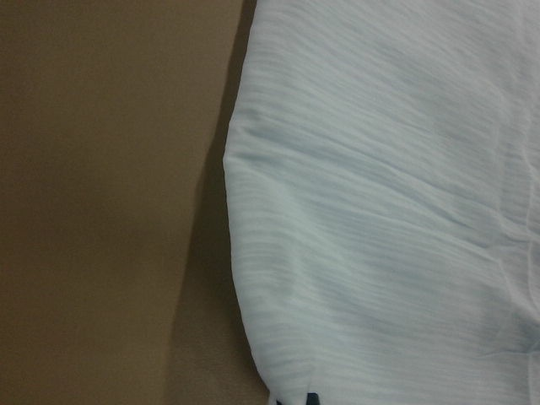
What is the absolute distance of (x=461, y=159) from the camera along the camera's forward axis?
0.749 ft

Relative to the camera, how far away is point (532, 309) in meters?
0.236

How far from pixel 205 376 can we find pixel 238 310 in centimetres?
3.4

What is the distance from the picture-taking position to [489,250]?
230 mm

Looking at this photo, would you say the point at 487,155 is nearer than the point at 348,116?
No

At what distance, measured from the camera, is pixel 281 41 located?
19.7cm

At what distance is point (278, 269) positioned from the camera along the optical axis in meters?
0.177

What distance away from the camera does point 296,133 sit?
0.639ft

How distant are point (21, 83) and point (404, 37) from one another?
19.5 cm

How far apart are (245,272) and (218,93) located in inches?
3.44

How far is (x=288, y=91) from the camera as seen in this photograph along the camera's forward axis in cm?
19.5

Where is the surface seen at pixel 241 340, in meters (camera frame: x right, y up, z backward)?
(-0.014, -0.065, -0.189)

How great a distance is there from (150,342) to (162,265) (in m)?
0.035

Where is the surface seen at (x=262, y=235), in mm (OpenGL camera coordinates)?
(-3, -14, -177)

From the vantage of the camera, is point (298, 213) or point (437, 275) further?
point (437, 275)

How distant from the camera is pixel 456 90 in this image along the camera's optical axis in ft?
0.755

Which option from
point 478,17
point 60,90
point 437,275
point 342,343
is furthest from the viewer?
point 478,17

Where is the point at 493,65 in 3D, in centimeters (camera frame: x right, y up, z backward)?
(13.6, 8.5, -24.0)

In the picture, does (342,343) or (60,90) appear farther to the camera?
(342,343)

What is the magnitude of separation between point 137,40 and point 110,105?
1.33 inches

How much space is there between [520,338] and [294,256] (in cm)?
15.6

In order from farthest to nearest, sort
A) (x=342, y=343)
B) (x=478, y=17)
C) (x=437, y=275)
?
1. (x=478, y=17)
2. (x=437, y=275)
3. (x=342, y=343)

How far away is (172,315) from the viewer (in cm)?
18.0
